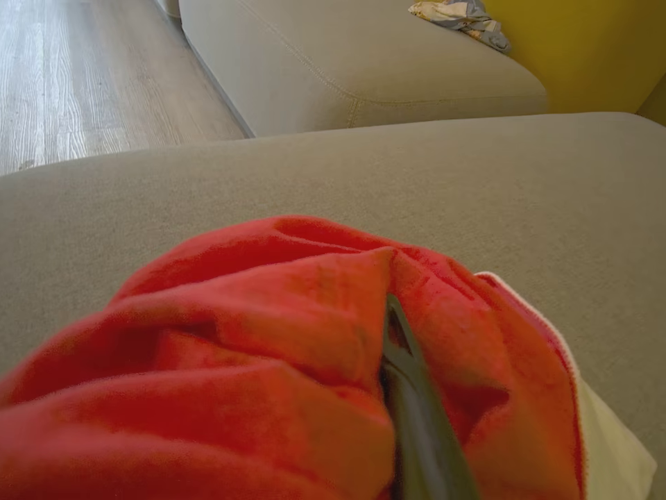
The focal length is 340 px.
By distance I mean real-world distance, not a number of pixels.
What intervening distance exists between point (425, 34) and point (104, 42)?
1.34 meters

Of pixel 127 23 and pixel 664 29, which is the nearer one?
pixel 664 29

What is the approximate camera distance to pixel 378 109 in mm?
512

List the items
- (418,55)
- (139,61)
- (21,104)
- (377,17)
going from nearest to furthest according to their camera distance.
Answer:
(418,55) < (377,17) < (21,104) < (139,61)

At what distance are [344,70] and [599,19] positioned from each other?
50.4 cm

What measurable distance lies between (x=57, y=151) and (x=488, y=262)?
1.06 m

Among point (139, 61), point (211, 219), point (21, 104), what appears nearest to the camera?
point (211, 219)

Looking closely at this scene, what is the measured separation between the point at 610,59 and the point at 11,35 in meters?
2.00

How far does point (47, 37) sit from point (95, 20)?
0.27m

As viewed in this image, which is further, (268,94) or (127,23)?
(127,23)

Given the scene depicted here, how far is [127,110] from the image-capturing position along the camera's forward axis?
3.508 feet

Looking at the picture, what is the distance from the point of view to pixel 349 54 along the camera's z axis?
59.9 cm

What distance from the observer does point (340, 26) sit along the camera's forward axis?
0.71 meters

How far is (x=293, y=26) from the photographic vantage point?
0.68 meters

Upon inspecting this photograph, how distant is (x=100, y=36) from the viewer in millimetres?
1458

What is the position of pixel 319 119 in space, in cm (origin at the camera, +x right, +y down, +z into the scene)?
(-2.1, -20.4, 54.8)

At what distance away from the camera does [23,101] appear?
3.436 ft

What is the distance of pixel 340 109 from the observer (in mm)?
516

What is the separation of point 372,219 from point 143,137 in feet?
3.10

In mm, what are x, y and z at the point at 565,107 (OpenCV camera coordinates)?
(493, -305, 682)

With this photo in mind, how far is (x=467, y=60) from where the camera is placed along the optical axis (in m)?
0.66

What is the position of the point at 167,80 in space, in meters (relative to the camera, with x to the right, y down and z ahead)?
(-0.572, -0.587, 1.246)
